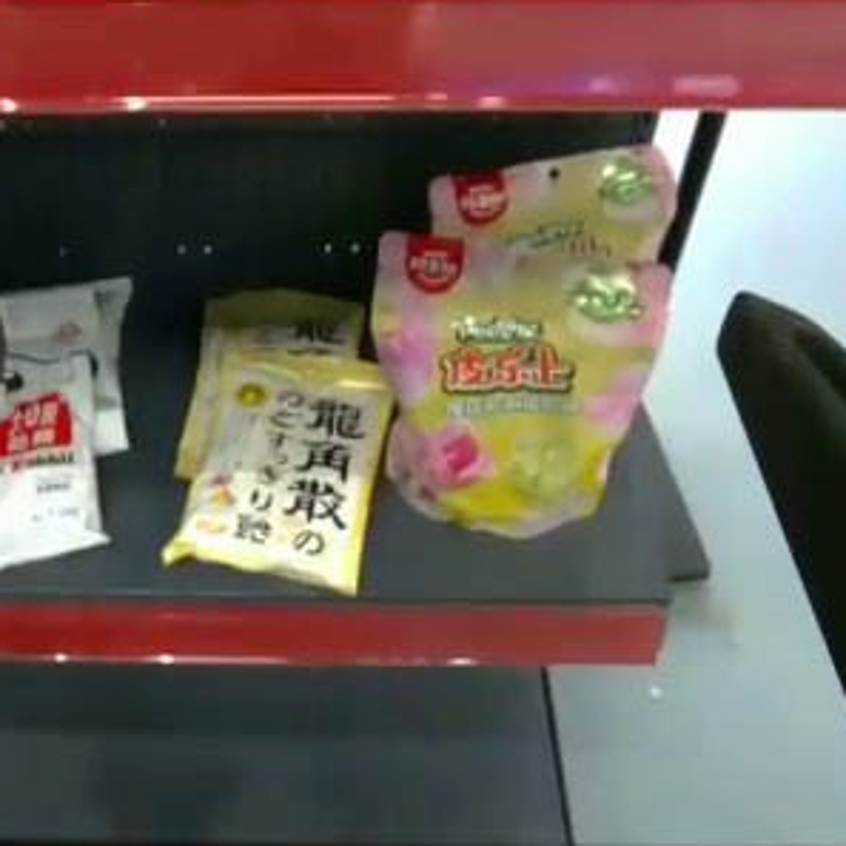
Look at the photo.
- What's the depth of the yellow packet seen at [277, 499] in this frame? Answer in a sentence.
- That's 63.8 cm.
- I'm curious how wide the yellow packet seen at [277, 499] is. Tell me briefly.
- About 12.0 cm, judging by the image.
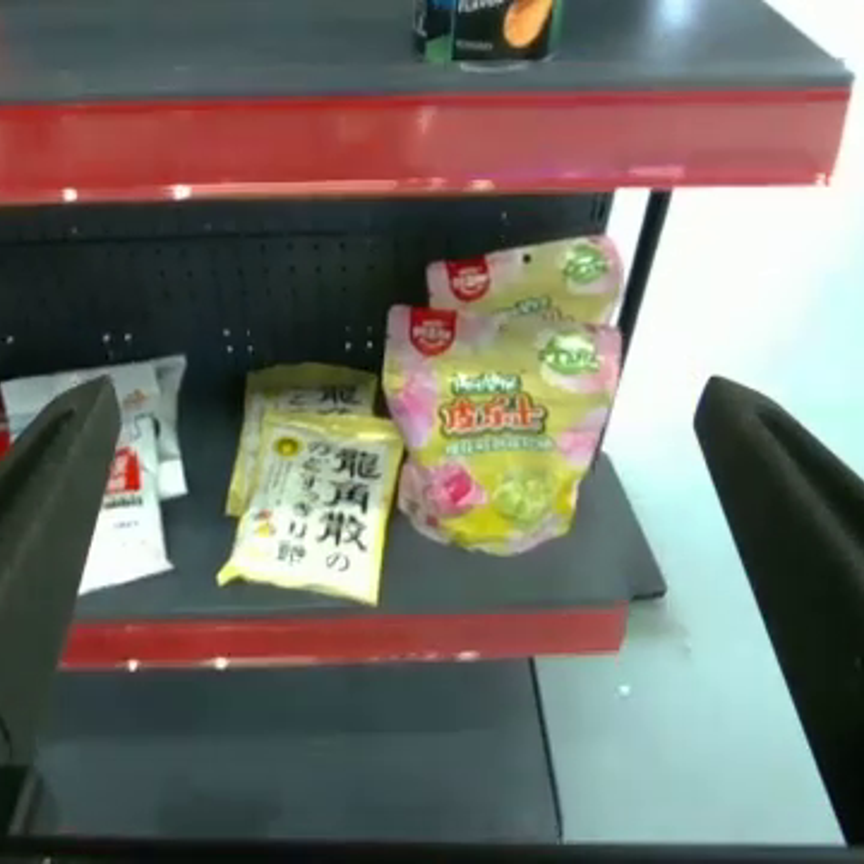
- What's the depth of the yellow packet seen at [310, 538] in this frame? Answer in a sentence.
- That's 65.2 cm.
